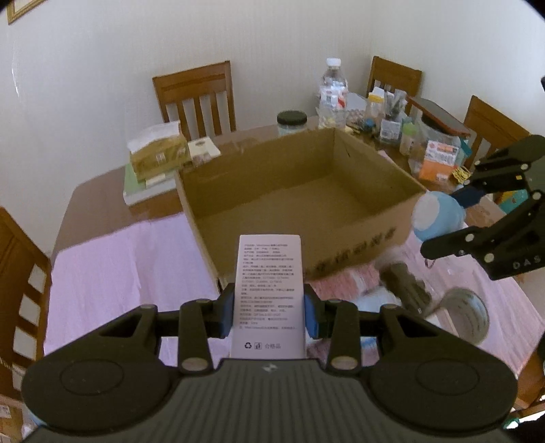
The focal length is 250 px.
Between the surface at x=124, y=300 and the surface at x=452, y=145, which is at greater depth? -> the surface at x=452, y=145
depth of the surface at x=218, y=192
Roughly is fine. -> approximately 16 inches
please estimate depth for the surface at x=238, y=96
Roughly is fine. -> approximately 48 inches
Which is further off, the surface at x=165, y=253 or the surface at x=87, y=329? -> the surface at x=165, y=253
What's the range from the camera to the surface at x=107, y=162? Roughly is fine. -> approximately 46 inches
